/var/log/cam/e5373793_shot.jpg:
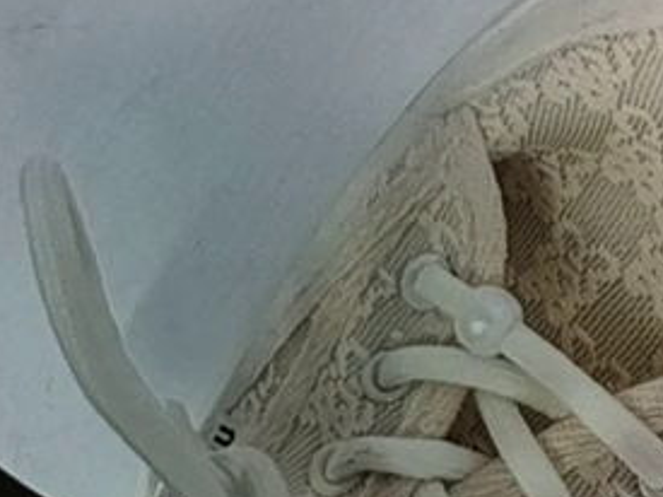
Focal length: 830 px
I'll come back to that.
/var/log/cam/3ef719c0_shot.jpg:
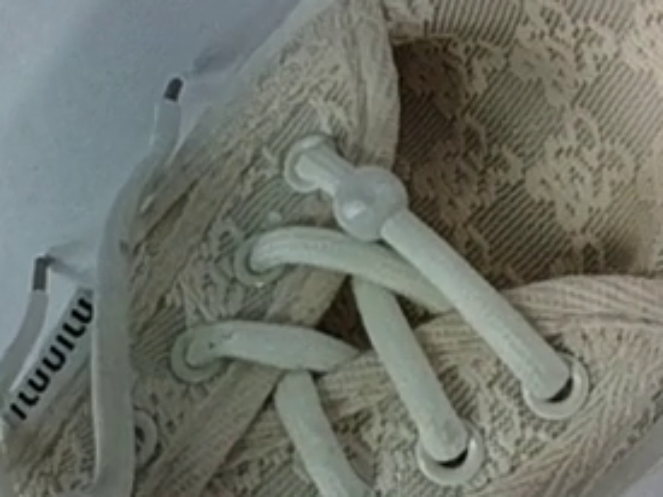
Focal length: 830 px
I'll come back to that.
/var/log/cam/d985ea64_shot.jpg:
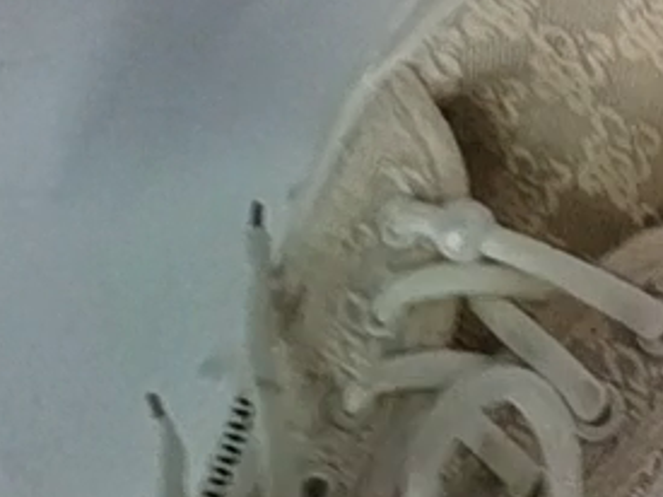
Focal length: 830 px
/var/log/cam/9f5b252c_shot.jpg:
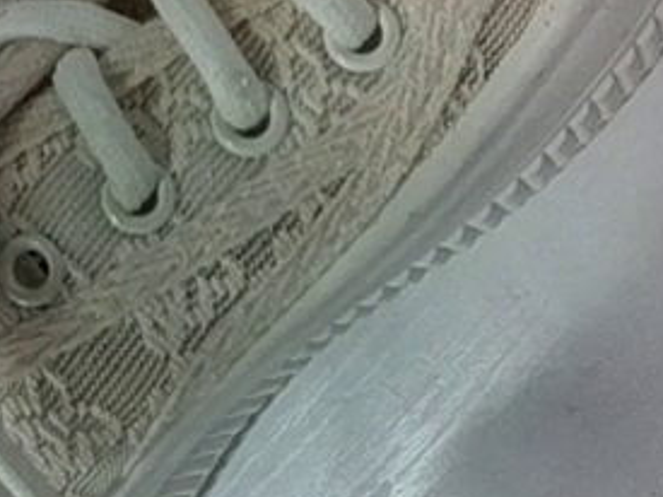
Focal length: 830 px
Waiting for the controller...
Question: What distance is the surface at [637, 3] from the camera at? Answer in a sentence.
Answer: The surface at [637, 3] has a depth from the camera of 100 millimeters.

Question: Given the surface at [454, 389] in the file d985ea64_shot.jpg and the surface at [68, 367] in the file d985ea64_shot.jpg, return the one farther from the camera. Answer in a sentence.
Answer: Of the surface at [454, 389] in the file d985ea64_shot.jpg and the surface at [68, 367] in the file d985ea64_shot.jpg, the one with the larger depth is the surface at [68, 367] in the file d985ea64_shot.jpg.

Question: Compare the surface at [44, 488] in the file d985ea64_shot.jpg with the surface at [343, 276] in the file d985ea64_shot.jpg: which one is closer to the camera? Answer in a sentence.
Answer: Of the surface at [44, 488] in the file d985ea64_shot.jpg and the surface at [343, 276] in the file d985ea64_shot.jpg, nearest the camera position is the surface at [343, 276] in the file d985ea64_shot.jpg.

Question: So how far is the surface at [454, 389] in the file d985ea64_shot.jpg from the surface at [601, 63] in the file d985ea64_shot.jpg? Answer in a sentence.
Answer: The surface at [601, 63] in the file d985ea64_shot.jpg lies at a distance from the surface at [454, 389] in the file d985ea64_shot.jpg of about 58 millimeters.

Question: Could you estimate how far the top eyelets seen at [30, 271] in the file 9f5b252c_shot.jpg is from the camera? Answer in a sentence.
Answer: Seen from the camera, the top eyelets seen at [30, 271] in the file 9f5b252c_shot.jpg lies at a depth of 96 millimeters.

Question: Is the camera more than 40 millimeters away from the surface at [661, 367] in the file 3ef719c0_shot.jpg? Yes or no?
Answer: Yes.

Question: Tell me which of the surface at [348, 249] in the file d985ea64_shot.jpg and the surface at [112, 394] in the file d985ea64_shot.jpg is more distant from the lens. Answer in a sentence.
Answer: For the surface at [348, 249] in the file d985ea64_shot.jpg versus the surface at [112, 394] in the file d985ea64_shot.jpg, the deeper object is the surface at [112, 394] in the file d985ea64_shot.jpg.

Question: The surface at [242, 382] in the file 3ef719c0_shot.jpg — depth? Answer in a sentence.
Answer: The surface at [242, 382] in the file 3ef719c0_shot.jpg sits 109 millimeters from the camera.

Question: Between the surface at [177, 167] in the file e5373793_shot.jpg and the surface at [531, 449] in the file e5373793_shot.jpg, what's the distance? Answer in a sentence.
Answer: Going straight from the surface at [177, 167] in the file e5373793_shot.jpg to the surface at [531, 449] in the file e5373793_shot.jpg covers 138 millimeters.

